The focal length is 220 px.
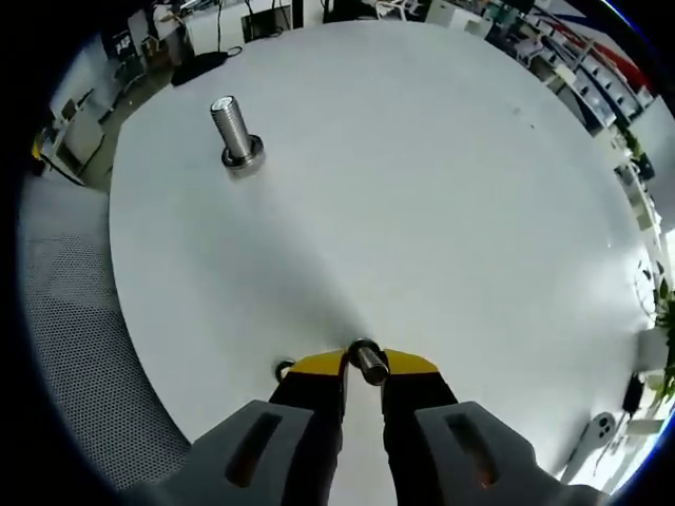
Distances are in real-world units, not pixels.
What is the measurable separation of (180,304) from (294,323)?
0.304ft

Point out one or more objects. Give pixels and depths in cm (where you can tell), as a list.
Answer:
- mesh chair (63, 348)
- small metal bolt (367, 359)
- white table (454, 190): 18.0 cm
- tall threaded stud (234, 132): 12.2 cm

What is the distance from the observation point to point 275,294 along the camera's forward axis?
0.458 feet

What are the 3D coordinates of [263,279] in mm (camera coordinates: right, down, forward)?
(-62, 16, 141)

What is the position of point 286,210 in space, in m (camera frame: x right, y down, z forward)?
(-0.050, -0.033, 0.157)

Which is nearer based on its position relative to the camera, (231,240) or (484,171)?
(231,240)

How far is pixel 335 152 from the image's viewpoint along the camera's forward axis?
17.7 centimetres

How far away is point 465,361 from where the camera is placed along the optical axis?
138 millimetres

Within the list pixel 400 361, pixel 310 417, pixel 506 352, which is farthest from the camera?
pixel 506 352

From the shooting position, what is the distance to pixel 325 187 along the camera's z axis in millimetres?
166

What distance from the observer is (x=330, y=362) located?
0.308 feet

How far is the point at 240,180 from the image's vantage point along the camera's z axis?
0.161 metres

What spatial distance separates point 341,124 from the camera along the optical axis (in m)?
0.189

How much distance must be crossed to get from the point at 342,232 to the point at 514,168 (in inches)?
8.88

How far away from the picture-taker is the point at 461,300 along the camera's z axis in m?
0.151

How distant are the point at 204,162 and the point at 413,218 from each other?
0.198 m

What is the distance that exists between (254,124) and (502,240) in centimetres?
26.3

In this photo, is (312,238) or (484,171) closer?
(312,238)
